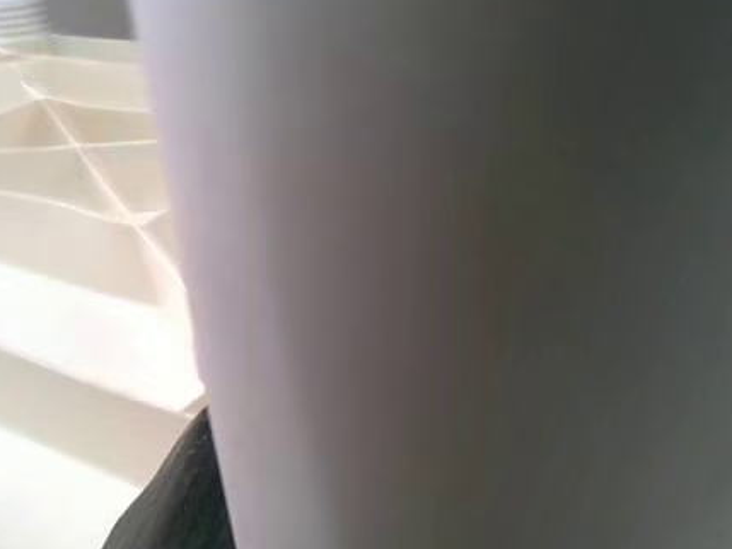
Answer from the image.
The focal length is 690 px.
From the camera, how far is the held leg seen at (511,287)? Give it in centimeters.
4.6 centimeters.

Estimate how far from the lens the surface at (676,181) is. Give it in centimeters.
4.3 centimeters.

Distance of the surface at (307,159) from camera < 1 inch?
No.

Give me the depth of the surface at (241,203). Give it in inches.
2.0 inches.

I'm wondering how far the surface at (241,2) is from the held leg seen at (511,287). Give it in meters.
0.026 meters.

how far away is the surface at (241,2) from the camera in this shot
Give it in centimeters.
4.6 centimeters.

